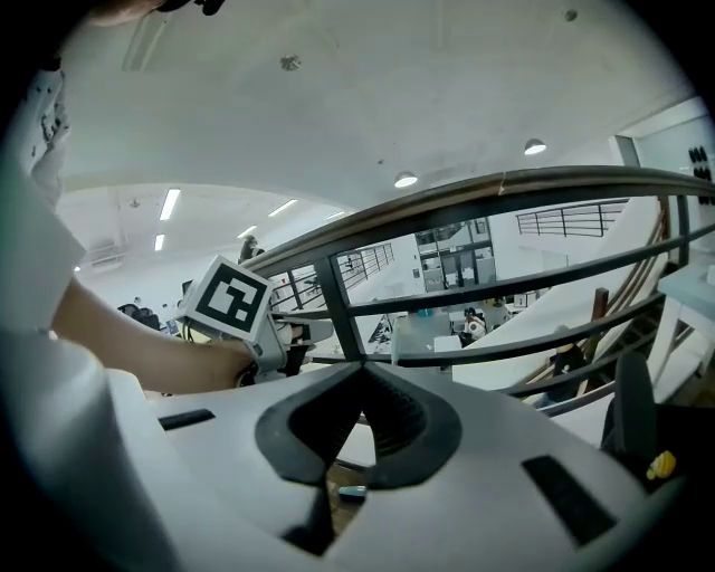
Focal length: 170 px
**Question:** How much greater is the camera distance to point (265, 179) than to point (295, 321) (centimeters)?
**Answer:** 174.7 centimeters

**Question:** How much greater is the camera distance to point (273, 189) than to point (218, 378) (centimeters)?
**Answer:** 198.5 centimeters

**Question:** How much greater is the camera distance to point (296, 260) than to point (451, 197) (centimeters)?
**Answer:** 18.7 centimeters

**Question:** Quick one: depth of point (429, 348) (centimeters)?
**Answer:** 484.7 centimeters

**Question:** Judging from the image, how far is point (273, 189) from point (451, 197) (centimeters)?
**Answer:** 261.9 centimeters

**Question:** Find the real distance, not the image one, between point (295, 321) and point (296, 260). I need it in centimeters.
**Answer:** 31.9 centimeters

